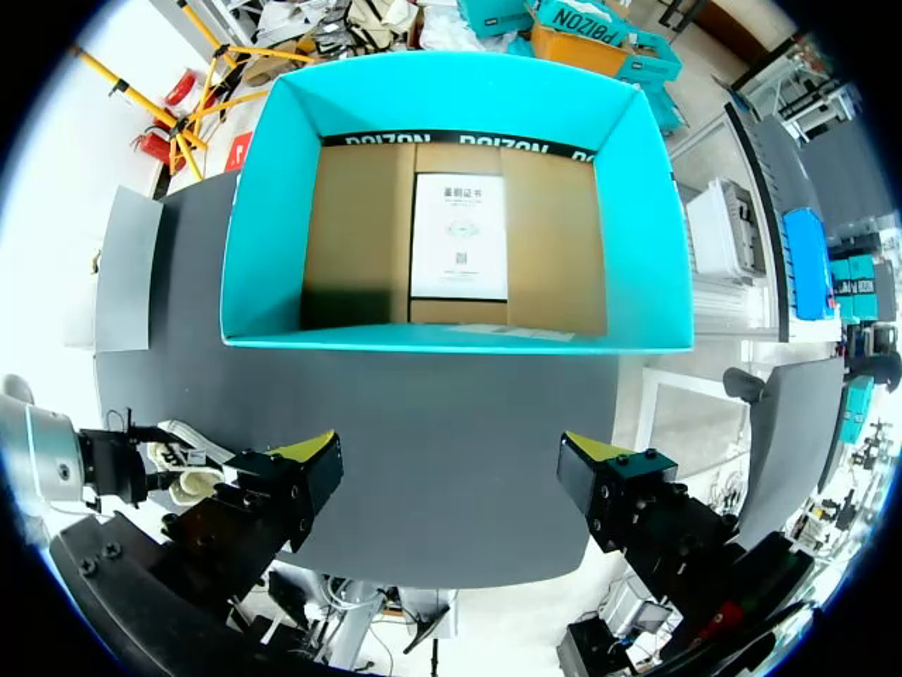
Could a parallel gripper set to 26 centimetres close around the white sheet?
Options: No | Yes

Yes

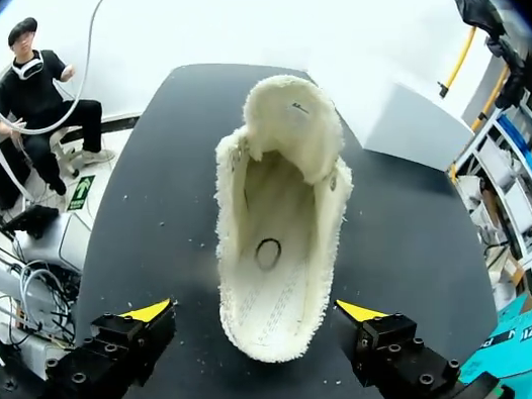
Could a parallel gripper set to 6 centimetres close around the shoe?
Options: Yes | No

No

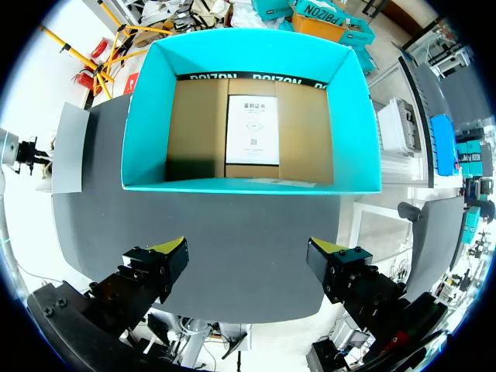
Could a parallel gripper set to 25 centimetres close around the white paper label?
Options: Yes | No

Yes

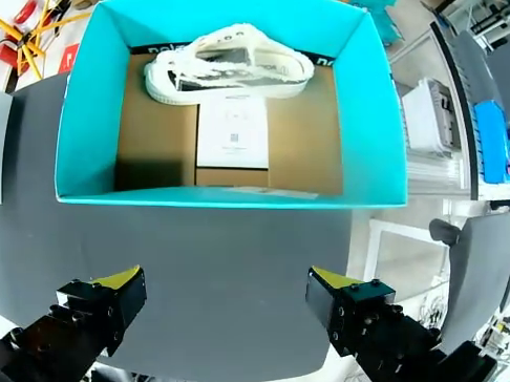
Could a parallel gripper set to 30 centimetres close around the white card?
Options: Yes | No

Yes

